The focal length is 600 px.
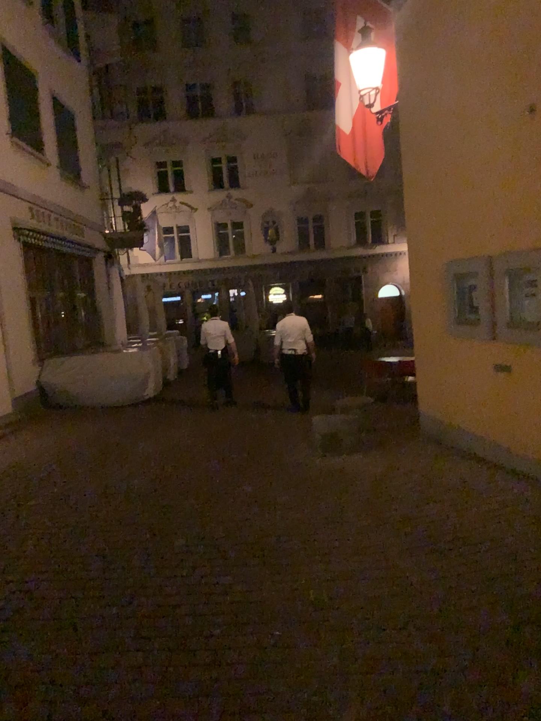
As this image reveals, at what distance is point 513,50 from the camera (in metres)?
4.36

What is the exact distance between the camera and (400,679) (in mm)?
2365

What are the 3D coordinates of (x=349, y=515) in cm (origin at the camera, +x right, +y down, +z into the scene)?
(56, 115, 422)

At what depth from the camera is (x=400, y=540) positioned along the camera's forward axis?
12.1 ft

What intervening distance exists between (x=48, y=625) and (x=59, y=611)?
0.13 m

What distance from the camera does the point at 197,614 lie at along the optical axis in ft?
9.66

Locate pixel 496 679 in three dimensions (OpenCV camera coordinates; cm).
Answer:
(88, 126, 232)

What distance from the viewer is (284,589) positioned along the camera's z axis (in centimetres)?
317

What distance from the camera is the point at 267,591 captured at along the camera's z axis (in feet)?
10.3

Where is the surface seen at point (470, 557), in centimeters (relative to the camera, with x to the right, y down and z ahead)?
(114, 116, 338)

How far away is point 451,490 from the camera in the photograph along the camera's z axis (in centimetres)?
451

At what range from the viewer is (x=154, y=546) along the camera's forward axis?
3.81 m

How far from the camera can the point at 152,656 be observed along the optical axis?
2.61 m

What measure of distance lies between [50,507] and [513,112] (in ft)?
15.1
